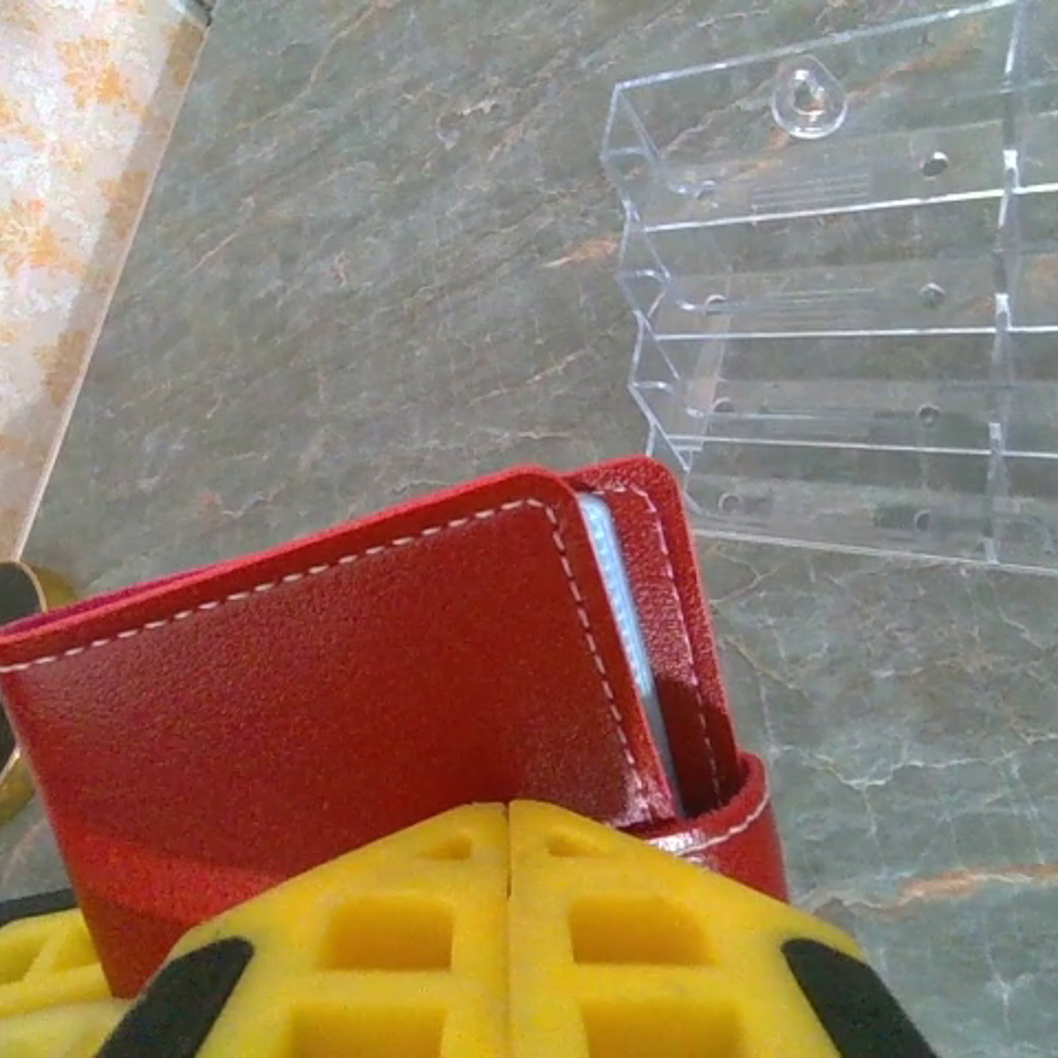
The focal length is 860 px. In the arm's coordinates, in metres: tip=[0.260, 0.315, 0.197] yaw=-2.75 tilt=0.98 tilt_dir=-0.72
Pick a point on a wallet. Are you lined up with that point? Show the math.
Wallet: at (234, 721)
Going straight down, the gripper lands at: (885, 860)
Gap right in the picture ≈ -0.020 m
Gap up in the picture ≈ 0.012 m
Picture right, in the arm's axes = (cos(yaw), sin(yaw)) = (cos(-2.75), sin(-2.75)) = (-0.924, -0.382)
Picture up, in the arm's axes = (-sin(yaw), cos(yaw)) = (0.382, -0.924)
Move = gap right · picture right + gap up · picture up = -0.020 · (-0.924, -0.382) + 0.012 · (0.382, -0.924) = (0.023, -0.003) m
Target = tip + move = (0.260, 0.315) + (0.023, -0.003) = (0.283, 0.312) m
Length of the move = √(0.023² + (-0.003)²) = 0.023 m
Lined up (within 0.02 m)? 0.023 ≥ 0.02, so no
